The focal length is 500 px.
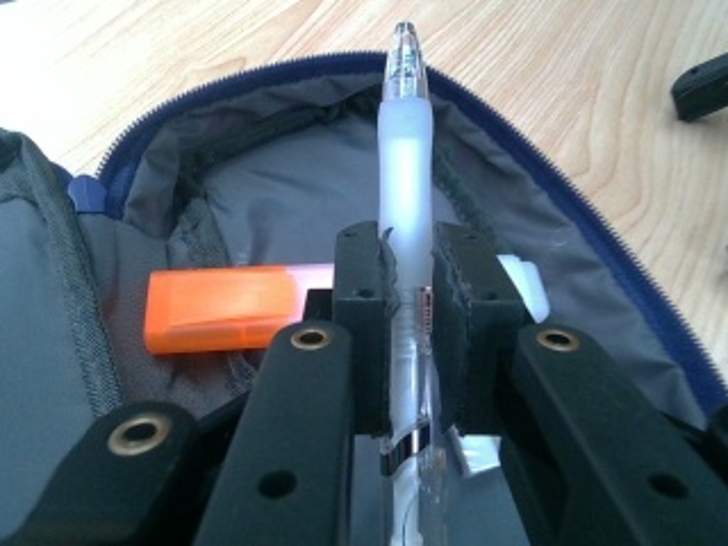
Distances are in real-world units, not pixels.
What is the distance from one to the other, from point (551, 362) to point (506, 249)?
0.358 ft

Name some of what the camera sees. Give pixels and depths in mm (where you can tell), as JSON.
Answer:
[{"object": "clear pen", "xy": [406, 171]}, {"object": "orange highlighter", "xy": [224, 310], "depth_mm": 139}, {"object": "case", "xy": [597, 262], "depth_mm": 164}, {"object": "white eraser", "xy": [524, 283]}]

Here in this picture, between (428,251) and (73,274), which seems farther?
(73,274)

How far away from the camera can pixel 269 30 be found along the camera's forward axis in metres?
0.240

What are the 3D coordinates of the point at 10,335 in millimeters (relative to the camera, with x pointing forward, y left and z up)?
(126, 89, -16)

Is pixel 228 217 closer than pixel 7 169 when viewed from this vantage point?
No

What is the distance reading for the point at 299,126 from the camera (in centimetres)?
19.4

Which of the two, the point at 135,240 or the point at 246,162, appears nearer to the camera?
the point at 135,240

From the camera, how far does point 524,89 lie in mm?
233

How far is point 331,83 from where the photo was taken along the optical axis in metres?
0.176

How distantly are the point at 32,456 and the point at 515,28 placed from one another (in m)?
0.270

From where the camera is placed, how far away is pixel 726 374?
6.74 inches

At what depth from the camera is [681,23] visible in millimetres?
269

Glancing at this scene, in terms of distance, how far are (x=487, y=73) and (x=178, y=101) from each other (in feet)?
0.485

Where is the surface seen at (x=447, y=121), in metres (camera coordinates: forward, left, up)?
(0.180, -0.030, 0.055)

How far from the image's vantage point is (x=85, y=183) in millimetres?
148

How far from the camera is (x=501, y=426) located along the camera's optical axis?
84 mm

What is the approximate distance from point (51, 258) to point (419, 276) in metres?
0.099
